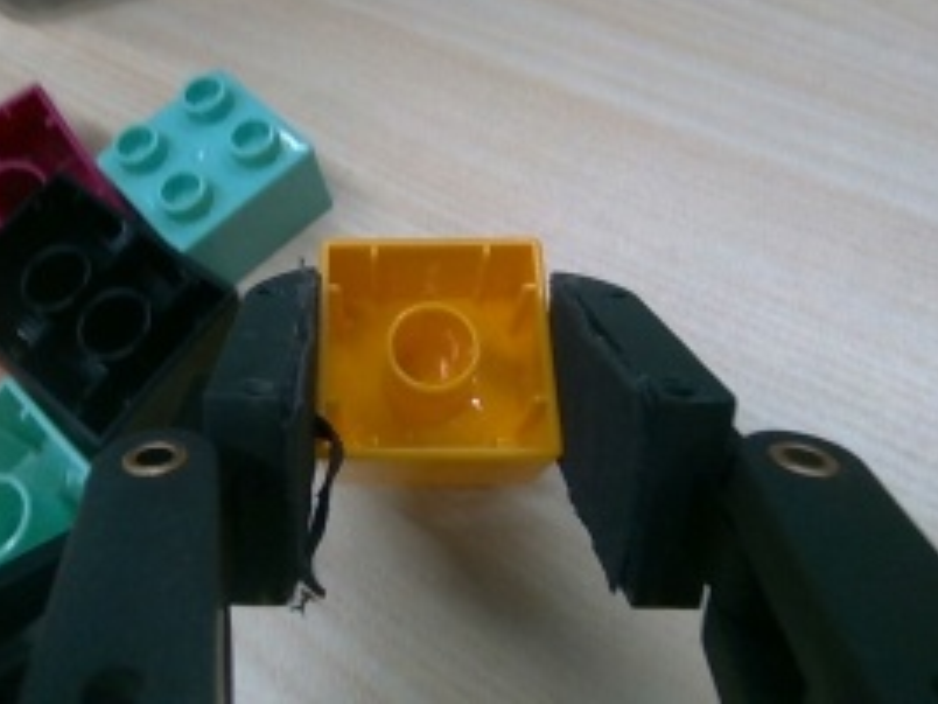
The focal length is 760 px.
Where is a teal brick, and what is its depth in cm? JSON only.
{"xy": [215, 169], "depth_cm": 14.2}
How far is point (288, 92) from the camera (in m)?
0.174
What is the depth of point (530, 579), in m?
0.116
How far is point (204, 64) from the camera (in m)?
0.183
